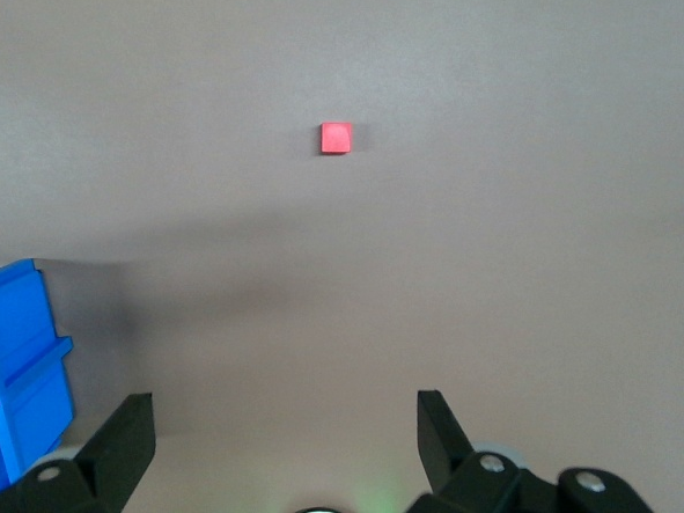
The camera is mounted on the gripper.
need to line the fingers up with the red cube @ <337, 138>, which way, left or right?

right

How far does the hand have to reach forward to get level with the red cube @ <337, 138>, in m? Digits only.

0.395

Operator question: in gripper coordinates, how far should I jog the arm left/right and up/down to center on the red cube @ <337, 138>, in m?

0.040 to the right, 0.134 up

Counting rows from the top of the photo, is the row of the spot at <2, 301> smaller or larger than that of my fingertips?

smaller

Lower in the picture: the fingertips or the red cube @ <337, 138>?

the fingertips

